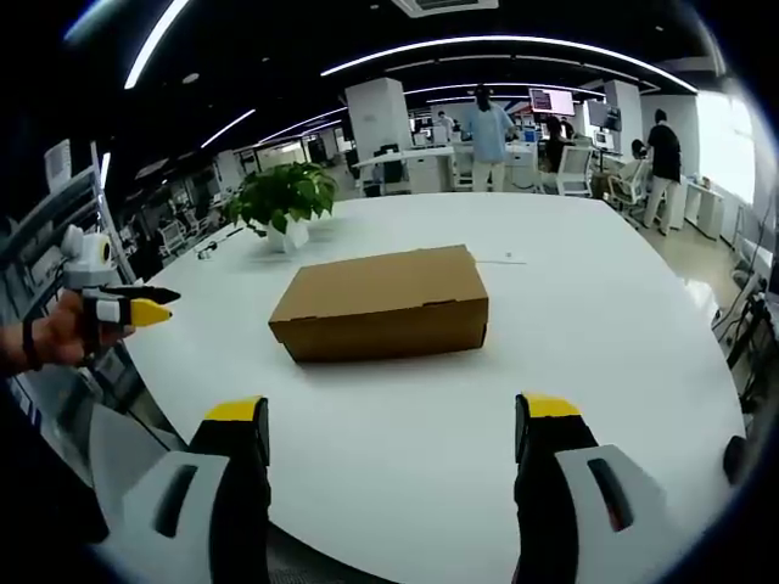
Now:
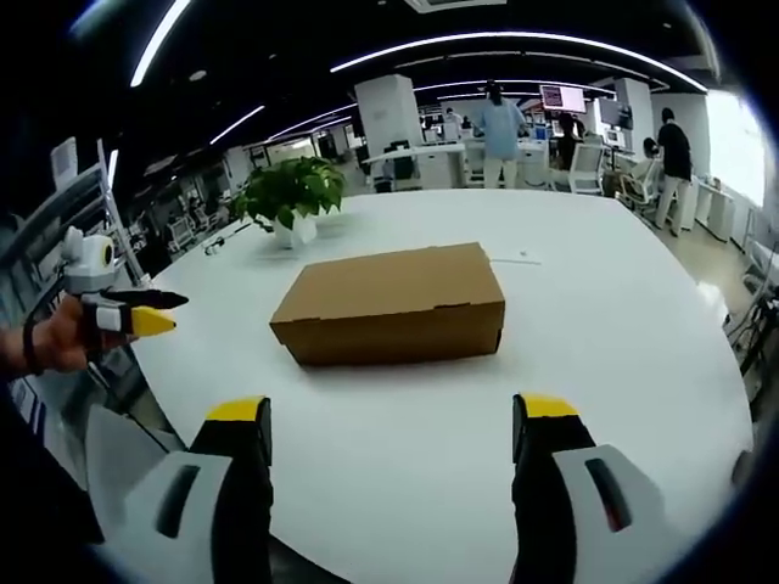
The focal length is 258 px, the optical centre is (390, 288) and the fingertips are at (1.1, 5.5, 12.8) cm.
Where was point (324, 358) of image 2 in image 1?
[320, 355]
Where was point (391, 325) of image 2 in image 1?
[383, 322]
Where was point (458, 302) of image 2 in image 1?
[444, 299]
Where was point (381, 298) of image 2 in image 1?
[374, 297]
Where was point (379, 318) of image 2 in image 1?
[371, 315]
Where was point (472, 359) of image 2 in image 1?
[460, 353]
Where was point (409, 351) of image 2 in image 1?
[400, 346]
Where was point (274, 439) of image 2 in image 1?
[271, 439]
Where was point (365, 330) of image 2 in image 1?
[359, 327]
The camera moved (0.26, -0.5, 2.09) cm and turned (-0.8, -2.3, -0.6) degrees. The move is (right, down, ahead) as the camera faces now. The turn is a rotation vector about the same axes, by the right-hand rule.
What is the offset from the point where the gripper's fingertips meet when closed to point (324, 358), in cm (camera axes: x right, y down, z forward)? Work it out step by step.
Match in image 1: (320, 355)
Lens distortion: small
With the camera's turn undone = (320, 355) rotated by (0.8, 2.3, 0.6) degrees = (331, 350)
Parallax in y = 350 - 358 = -8 px, too small to triangulate
Estimated depth ≈ 34.4 cm
Right of the camera ≈ -9.3 cm
Down from the camera ≈ 9.8 cm
Offset = (right, down, depth) - fingertips = (-9.3, 9.8, 34.4) - (1.1, 5.5, 12.8) = (-10.4, 4.3, 21.6) cm
Would closing now pinch that exact spot? no
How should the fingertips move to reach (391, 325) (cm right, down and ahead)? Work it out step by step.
Match in image 1: (383, 322)
Lens distortion: small
With the camera's turn undone = (383, 322) rotated by (0.8, 2.3, 0.6) degrees = (393, 318)
Parallax in y = 318 - 325 = -7 px, too small to triangulate
Estimated depth ≈ 29.2 cm
Right of the camera = (x - centre x) * depth / focal length = (391 - 390) * 29.2 / 258 = 0.1 cm
Down from the camera = (y - centre y) * depth / focal length = (325 - 288) * 29.2 / 258 = 4.2 cm
Offset = (right, down, depth) - fingertips = (0.1, 4.2, 29.2) - (1.1, 5.5, 12.8) = (-1.0, -1.3, 16.4) cm
Would closing now pinch that exact spot? no
